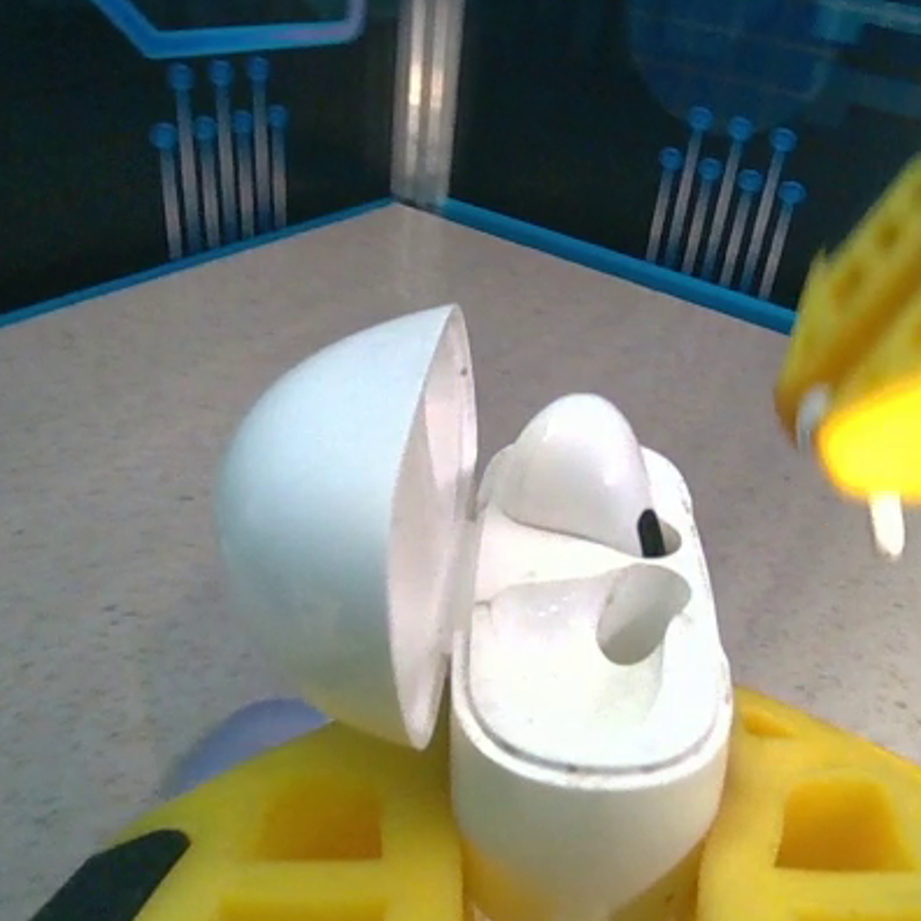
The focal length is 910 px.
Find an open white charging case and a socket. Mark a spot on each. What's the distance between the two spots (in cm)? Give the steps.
Open white charging case: pixel (580, 715), depth ≈ 5.9 cm
Socket: pixel (633, 617), depth ≈ 6.8 cm
Offset in the image plane ≈ 0.6 cm
Depth offset = 6.8 − 5.9 = 0.9 cm
Total distance = √(offset in the image plane² + depth offset²) = √(0.6² + 0.9²) = 1.1 cm
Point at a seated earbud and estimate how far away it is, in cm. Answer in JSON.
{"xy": [573, 463], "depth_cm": 7.7}
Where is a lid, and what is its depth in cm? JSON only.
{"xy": [336, 519], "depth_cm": 5.6}
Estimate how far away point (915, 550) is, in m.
0.483
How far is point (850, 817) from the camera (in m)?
0.069
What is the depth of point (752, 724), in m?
0.078
